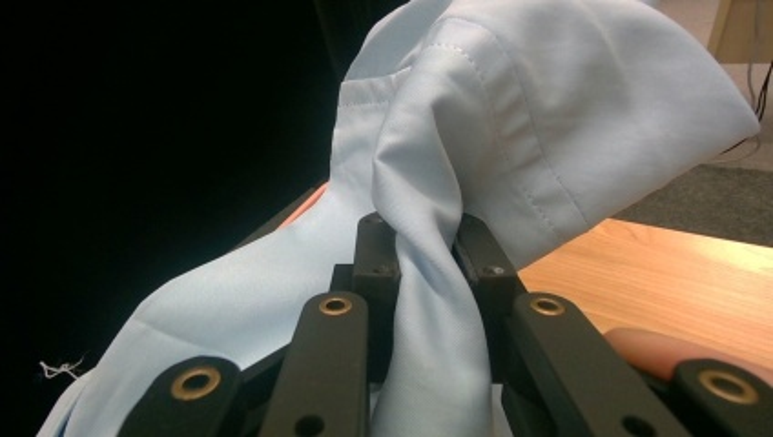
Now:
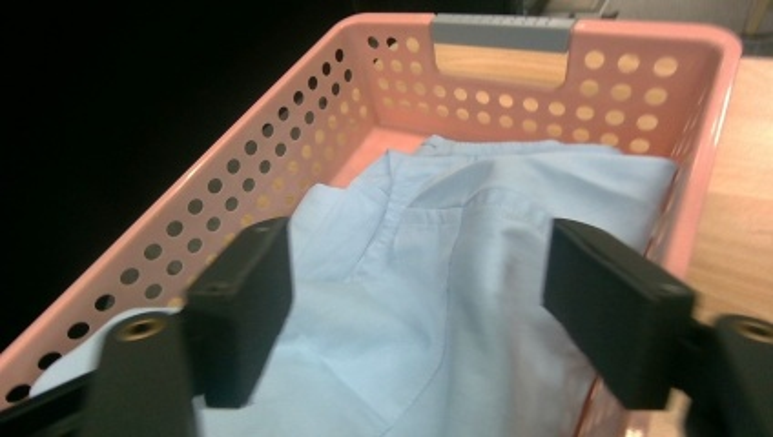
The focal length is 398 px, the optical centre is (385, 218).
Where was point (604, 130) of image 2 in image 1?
hidden
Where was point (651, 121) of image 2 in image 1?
hidden
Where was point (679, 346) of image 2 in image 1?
on the gripper
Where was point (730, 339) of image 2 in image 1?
on the gripper
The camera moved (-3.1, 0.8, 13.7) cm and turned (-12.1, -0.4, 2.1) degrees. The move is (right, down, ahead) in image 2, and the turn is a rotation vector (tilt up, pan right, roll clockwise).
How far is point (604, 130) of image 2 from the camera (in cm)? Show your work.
Match in image 1: hidden, so can't triangulate
Depth by eye: about 21.4 cm
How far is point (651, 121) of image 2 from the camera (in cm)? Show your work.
Match in image 1: hidden, so can't triangulate
Depth by eye: about 19.6 cm
